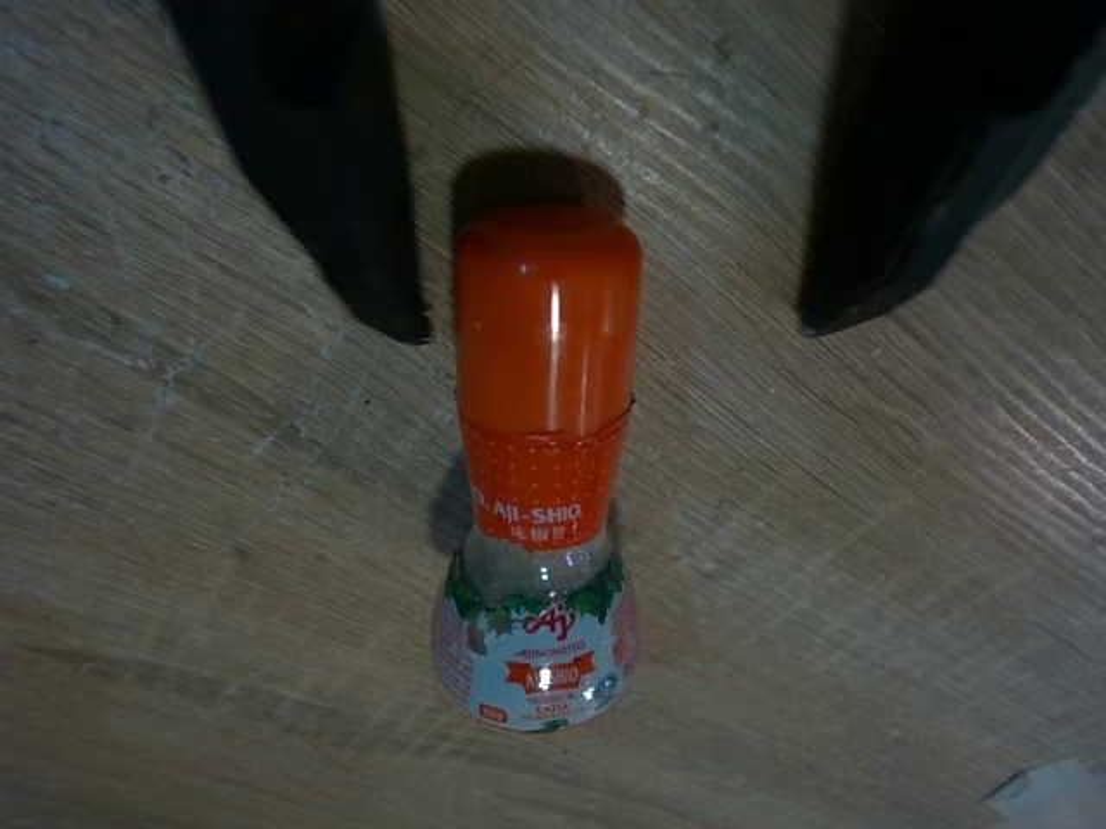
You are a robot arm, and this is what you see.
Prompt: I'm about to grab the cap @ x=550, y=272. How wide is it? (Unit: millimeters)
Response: 24 millimeters

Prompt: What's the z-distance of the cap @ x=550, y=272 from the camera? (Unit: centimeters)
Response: 8.4 centimeters

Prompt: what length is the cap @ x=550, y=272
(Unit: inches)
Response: 2.0 inches

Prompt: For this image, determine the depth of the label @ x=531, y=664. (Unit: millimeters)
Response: 114 millimeters

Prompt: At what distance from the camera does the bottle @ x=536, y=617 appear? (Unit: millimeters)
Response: 113 millimeters

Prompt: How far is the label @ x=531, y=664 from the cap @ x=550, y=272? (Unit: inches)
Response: 2.6 inches

